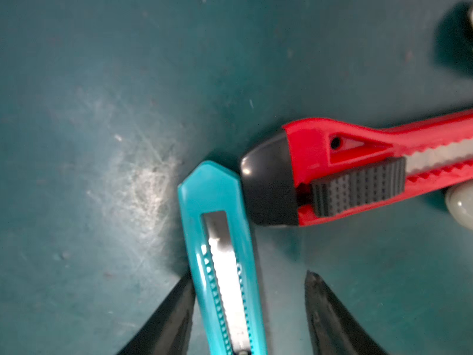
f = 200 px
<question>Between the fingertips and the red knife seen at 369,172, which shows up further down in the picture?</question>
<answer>the fingertips</answer>
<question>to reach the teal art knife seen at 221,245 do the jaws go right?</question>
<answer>no</answer>
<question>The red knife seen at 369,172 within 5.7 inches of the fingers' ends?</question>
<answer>yes</answer>
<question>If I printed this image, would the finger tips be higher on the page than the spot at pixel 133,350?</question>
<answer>yes</answer>
